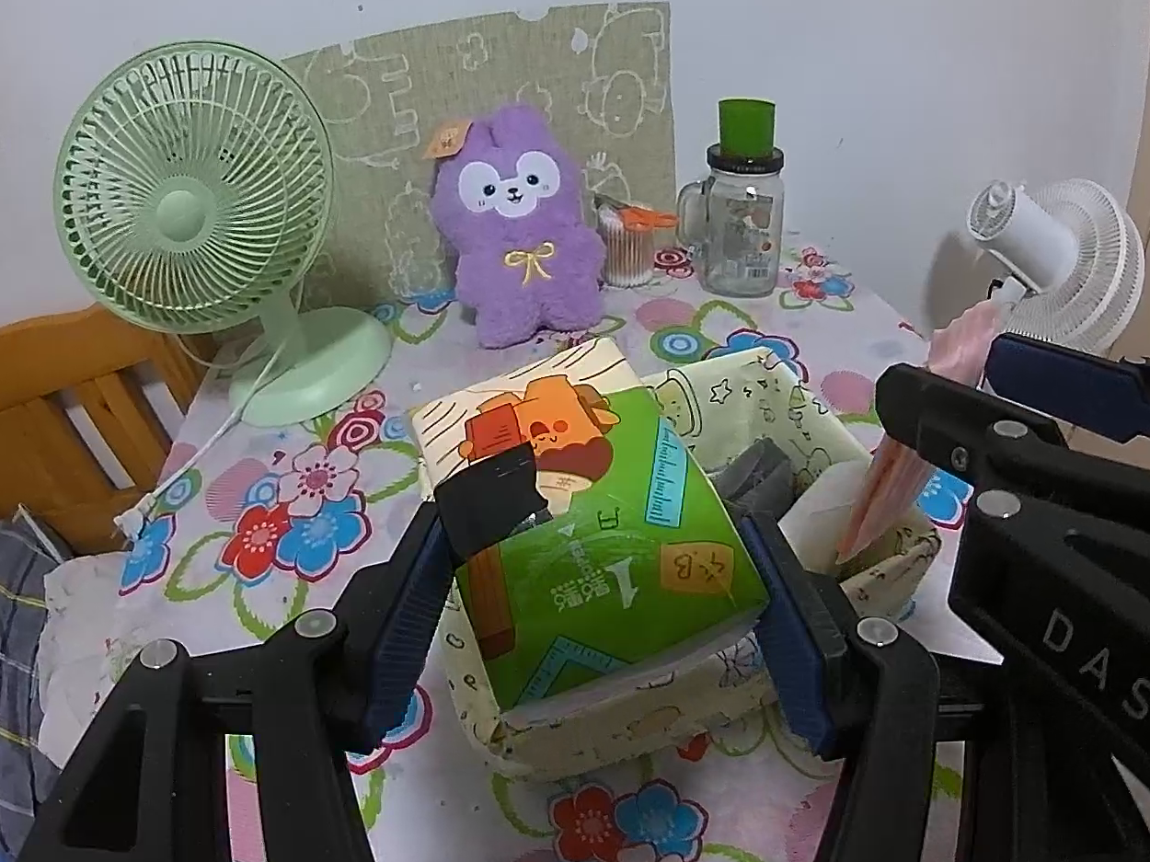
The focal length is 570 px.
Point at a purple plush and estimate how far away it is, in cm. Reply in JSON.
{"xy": [505, 201], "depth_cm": 47.0}
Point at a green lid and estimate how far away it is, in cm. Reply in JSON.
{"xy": [746, 122], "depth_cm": 44.9}
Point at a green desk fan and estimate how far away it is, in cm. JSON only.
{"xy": [194, 184], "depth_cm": 27.5}
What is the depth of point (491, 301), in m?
0.480
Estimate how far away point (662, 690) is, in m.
0.157
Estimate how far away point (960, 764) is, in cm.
18.1
